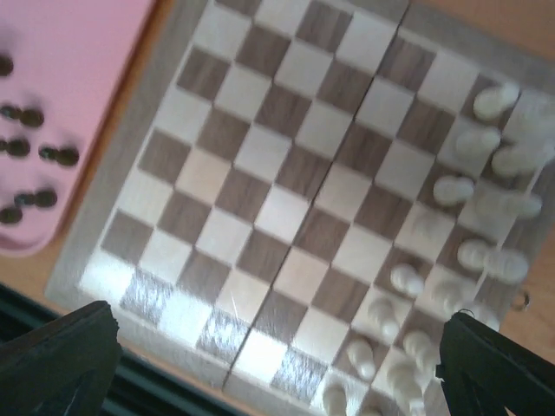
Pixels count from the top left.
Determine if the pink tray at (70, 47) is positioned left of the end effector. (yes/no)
Yes
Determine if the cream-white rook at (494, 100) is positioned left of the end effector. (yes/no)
No
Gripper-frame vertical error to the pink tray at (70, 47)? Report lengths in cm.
Move the gripper 7.1 cm up.
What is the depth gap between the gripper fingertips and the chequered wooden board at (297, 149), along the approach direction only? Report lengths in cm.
Around 14.6 cm to go.
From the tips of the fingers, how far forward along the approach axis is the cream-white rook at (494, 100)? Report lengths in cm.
13.5 cm or so.
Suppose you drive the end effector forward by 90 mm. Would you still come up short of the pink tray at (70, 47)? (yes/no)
Yes
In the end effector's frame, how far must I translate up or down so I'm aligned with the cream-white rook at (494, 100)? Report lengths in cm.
Shift 4.3 cm up.
